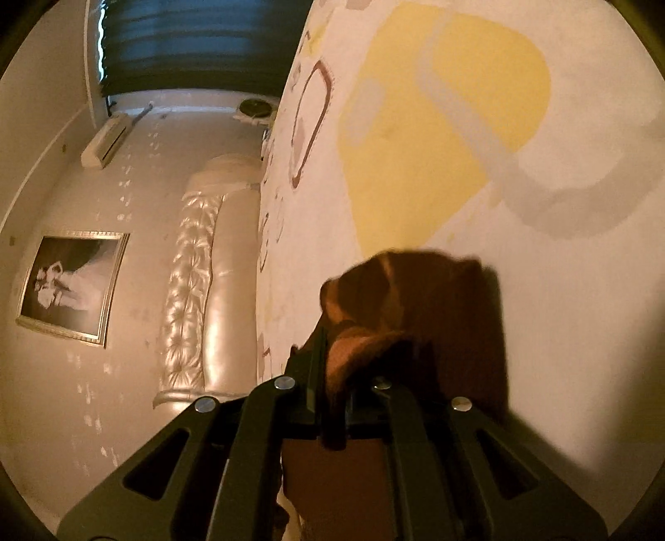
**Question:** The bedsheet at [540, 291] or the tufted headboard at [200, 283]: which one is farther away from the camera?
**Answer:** tufted headboard

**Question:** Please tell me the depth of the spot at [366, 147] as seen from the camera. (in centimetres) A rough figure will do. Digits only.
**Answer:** 18

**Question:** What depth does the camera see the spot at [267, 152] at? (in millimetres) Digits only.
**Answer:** 1411

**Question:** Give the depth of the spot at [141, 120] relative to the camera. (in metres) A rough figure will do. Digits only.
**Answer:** 1.94

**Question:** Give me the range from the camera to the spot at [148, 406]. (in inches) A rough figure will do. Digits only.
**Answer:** 42

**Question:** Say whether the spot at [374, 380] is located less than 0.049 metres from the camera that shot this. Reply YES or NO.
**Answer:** NO

